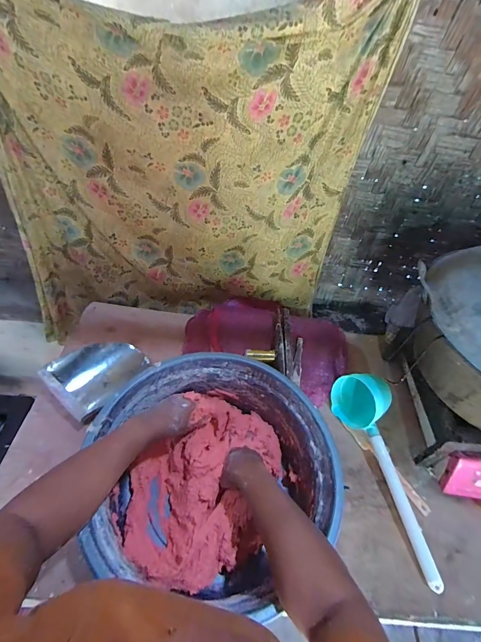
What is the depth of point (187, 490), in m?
0.54
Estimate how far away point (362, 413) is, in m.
0.60
